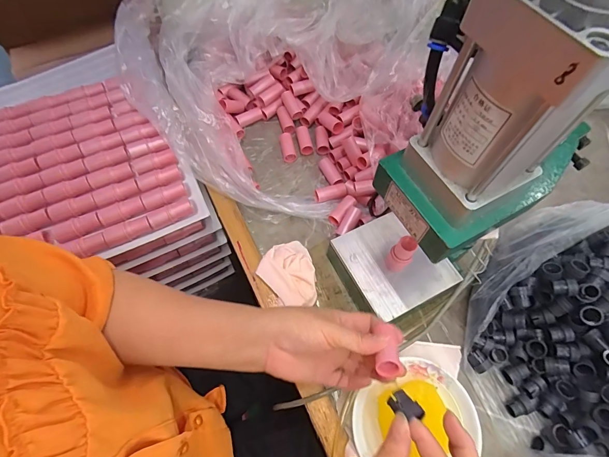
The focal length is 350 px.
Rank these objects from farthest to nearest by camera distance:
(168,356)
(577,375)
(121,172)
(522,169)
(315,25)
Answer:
(315,25) > (121,172) > (577,375) > (168,356) > (522,169)

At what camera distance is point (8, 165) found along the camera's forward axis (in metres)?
0.479

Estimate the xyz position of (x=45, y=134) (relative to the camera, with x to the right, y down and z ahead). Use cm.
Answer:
(-37.5, -13.6, 50.5)

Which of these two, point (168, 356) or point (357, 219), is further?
point (357, 219)

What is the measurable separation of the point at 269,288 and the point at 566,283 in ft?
1.163

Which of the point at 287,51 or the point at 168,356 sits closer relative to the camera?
the point at 168,356

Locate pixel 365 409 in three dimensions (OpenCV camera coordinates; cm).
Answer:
(6.9, 20.4, 39.5)

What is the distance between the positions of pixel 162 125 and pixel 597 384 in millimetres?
613

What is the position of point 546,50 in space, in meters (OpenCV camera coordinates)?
(0.108, -0.079, 0.156)

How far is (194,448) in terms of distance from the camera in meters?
0.375

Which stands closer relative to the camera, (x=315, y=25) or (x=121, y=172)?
(x=121, y=172)

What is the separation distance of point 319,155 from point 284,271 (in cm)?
21.7

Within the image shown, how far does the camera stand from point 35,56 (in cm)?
119.6

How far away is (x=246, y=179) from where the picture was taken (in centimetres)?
48.9

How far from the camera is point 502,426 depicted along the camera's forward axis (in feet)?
1.317

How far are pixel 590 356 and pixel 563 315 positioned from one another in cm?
4.9

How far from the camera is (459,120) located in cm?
22.1

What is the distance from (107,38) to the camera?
1164 millimetres

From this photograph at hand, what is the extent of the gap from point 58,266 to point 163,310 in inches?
3.89

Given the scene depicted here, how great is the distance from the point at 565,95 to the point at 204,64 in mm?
528

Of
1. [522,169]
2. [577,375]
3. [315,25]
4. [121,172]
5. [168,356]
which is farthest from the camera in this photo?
[315,25]

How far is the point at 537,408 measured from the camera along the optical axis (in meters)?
0.400

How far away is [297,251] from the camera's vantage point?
477 mm
